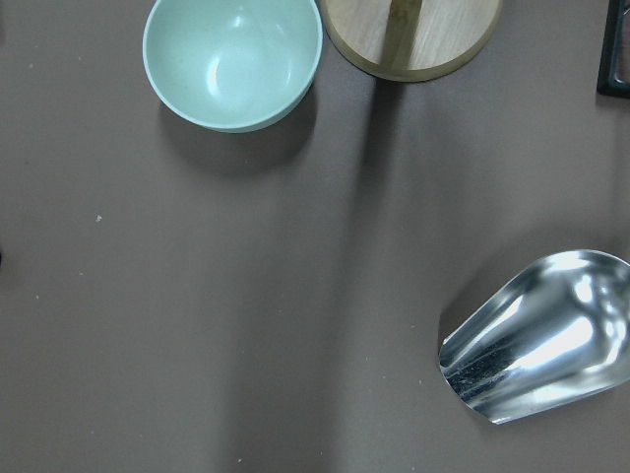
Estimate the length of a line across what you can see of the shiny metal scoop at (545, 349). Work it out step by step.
Physical span ≈ 9.6 cm
Opposite edges: (520, 273), (564, 403)
Span in pixels = √((564 - 520)² + (403 - 273)²) = 137 px
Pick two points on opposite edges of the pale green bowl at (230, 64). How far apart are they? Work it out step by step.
Physical span ≈ 12.7 cm
Opposite edges: (145, 66), (316, 66)
Span in pixels = 316 - 145 = 171 px
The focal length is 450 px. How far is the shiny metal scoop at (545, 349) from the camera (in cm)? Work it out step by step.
Distance = focal length × physical span / span in pixels = 450 × 9.6 / 137 = 31.5 cm
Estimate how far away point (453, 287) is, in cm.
35.4
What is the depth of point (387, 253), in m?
0.361
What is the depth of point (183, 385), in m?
0.364
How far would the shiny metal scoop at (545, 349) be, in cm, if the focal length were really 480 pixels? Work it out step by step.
Distance = focal length × physical span / span in pixels = 480 × 9.6 / 137 = 33.6 cm
